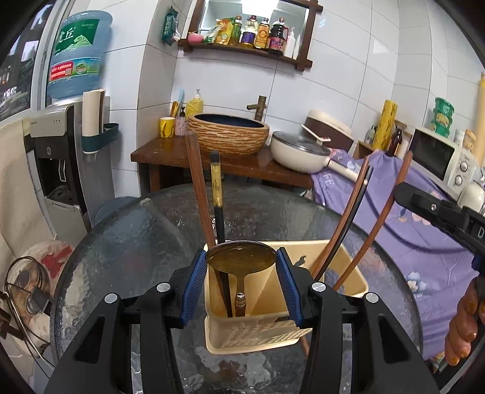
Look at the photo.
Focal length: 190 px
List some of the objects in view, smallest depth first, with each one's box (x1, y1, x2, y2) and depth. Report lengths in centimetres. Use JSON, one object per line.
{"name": "brown wooden chopstick", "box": [185, 132, 230, 300], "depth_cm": 10.6}
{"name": "beige plastic basket", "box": [204, 240, 369, 354], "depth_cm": 12.0}
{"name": "black chopstick", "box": [211, 151, 233, 317], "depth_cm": 13.1}
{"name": "black chopstick", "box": [315, 165, 373, 280], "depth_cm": 17.1}
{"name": "brown wooden chopstick", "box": [311, 157, 369, 279], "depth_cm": 18.3}
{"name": "white frying pan", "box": [270, 125, 358, 183], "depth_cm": 71.3}
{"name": "yellow cup", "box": [160, 117, 175, 138], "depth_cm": 88.2}
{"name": "yellow soap bottle", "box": [186, 89, 203, 117], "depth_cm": 93.3}

